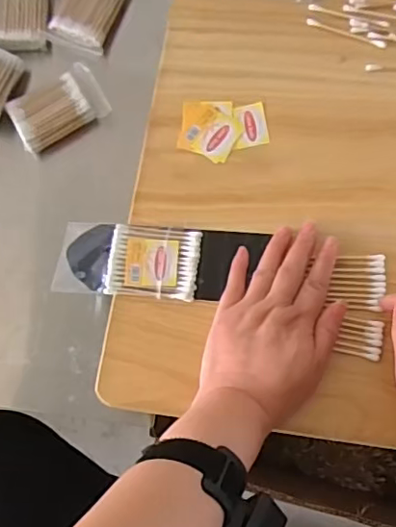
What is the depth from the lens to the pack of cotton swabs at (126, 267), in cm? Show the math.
Edges: (59, 256), (198, 267)
Real size parallel to the image plane: about 11.7 cm
Size in the image = sqrt((198 - 59)^2 + (267 - 256)^2) = 139 px
Focal length: about 560 px
Distance = focal length * real size / size in the image = 560 * 11.7 / 139 = 47.1 cm
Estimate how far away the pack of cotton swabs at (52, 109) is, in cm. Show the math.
Edges: (17, 134), (100, 86)
Real size parallel to the image plane: about 9.2 cm
Size in the image = sqrt((100 - 17)^2 + (134 - 86)^2) = 96 px
Distance = focal length * real size / size in the image = 560 * 9.2 / 96 = 53.7 cm
